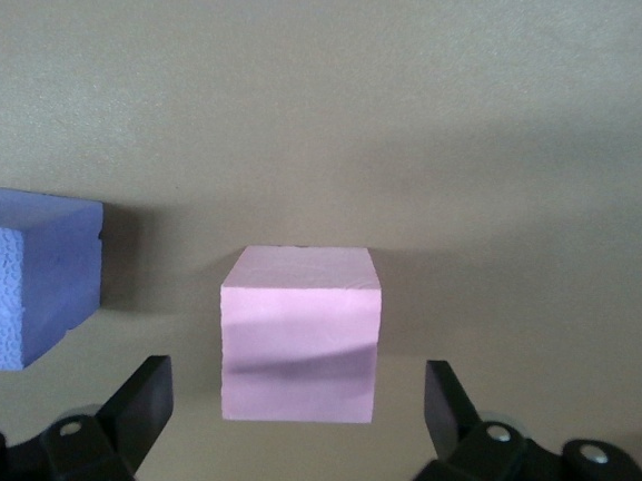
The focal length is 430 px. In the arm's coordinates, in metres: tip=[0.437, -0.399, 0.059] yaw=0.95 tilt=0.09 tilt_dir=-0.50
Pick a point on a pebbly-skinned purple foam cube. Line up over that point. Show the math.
Pebbly-skinned purple foam cube: pixel (35, 247)
Where the gripper would land: (299, 372)
Gap right in the image ≈ -0.102 m
Gap up in the image ≈ 0.052 m
Image right, in the arm's axes = (cos(yaw), sin(yaw)) = (cos(0.95), sin(0.95)) = (0.582, 0.813)
Image up, in the arm's axes = (-sin(yaw), cos(yaw)) = (-0.813, 0.582)
Move = gap right × image right + gap up × image up = -0.102 × (0.582, 0.813) + 0.052 × (-0.813, 0.582) = (-0.102, -0.053) m
Target = tip + move = (0.437, -0.399) + (-0.102, -0.053) = (0.335, -0.452) m
Distance to move = √((-0.102)² + (-0.053)²) = 0.115 m
Lined up already (within 0.02 m)? 0.115 ≥ 0.02, so no
